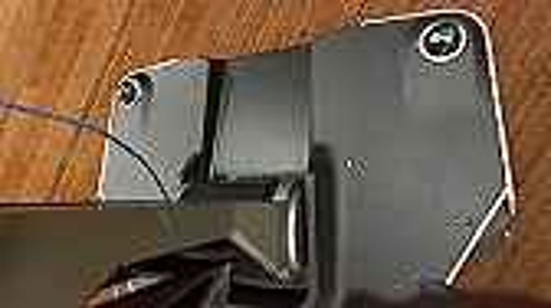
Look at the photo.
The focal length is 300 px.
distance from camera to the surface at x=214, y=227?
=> 23.7 centimetres.
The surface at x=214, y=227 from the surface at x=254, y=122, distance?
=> 29.8 centimetres.
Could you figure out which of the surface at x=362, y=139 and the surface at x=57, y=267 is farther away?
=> The surface at x=362, y=139.
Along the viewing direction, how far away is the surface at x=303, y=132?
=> 47.0 centimetres.
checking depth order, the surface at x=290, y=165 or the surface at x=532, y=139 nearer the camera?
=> The surface at x=290, y=165.
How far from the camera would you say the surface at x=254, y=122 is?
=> 51.2 centimetres.
